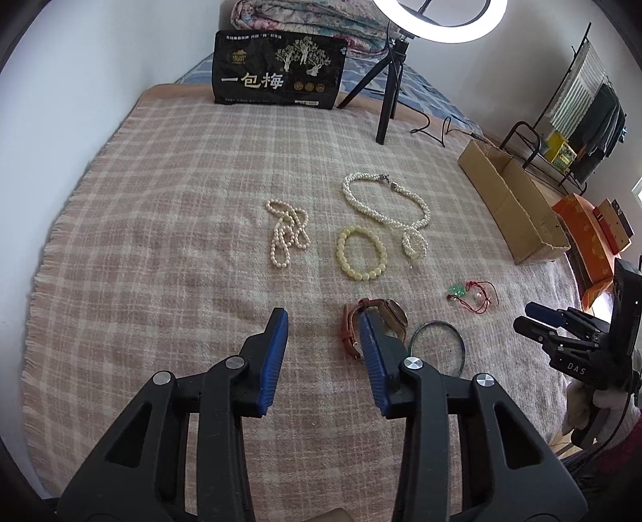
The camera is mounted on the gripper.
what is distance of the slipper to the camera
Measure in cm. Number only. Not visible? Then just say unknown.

unknown

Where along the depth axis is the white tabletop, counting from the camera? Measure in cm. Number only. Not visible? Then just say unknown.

unknown

Does the surface at [456, 127] lie farther from the camera than the tripod? (Y/N)
Not visible? Then just say unknown.

Y

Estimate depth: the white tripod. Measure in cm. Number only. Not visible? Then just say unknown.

unknown

